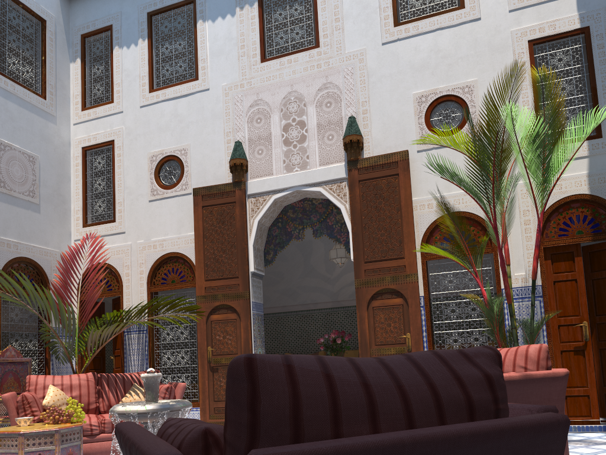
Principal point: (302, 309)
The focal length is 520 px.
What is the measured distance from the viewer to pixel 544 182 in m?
3.49

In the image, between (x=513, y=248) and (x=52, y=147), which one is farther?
(x=52, y=147)

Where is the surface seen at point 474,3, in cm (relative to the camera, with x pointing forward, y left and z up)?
(466, -155, 275)

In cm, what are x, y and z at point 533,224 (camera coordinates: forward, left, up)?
(435, -193, 71)

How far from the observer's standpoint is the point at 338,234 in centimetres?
523

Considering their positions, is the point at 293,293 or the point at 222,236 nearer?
the point at 222,236

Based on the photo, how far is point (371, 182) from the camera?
4.80 meters

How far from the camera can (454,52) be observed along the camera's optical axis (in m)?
4.70

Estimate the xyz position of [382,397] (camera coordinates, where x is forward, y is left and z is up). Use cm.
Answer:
(83, -13, -14)

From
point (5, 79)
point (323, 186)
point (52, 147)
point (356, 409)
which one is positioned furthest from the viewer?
point (52, 147)

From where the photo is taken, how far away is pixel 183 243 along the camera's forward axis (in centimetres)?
553

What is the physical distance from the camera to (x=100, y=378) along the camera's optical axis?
4.55 m

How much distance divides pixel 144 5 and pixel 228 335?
398 cm

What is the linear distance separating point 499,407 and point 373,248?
12.8 ft

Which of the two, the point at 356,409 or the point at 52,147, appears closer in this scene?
the point at 356,409

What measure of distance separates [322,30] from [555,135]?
267 cm

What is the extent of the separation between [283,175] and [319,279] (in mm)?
2465

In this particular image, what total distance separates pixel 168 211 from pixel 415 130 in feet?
8.87

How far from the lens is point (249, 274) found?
5214mm

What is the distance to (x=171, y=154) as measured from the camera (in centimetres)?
568

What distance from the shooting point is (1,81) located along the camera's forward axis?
17.5 feet

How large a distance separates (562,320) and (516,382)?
1.89 meters

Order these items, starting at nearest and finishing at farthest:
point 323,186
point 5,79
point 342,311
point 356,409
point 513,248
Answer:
point 356,409 → point 513,248 → point 323,186 → point 5,79 → point 342,311
